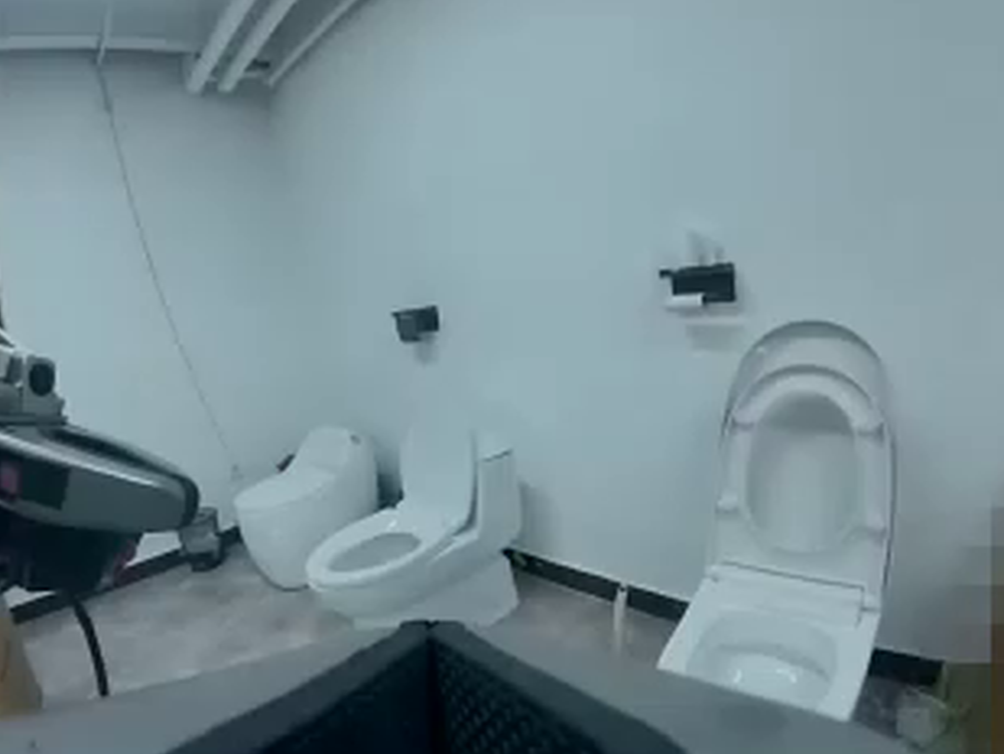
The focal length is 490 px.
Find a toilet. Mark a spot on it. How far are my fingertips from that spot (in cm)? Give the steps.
Where the fingertips would meet: pixel (405, 619), depth: about 10.7 cm
Toilet: pixel (430, 557), depth: about 144.7 cm
Forward = object depth - fingertip depth = 144.7 - 10.7 = 134.0 cm
Right of the fingertips: about -0.8 cm
Down from the fingertips: about 46.1 cm
Straight-line distance = sqrt(forward^2 + right^2 + down^2) = sqrt(134.0^2 + (-0.8)^2 + 46.1^2) = 141.7 cm
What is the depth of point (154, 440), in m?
2.32
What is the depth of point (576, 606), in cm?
170.1
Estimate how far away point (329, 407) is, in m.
2.85
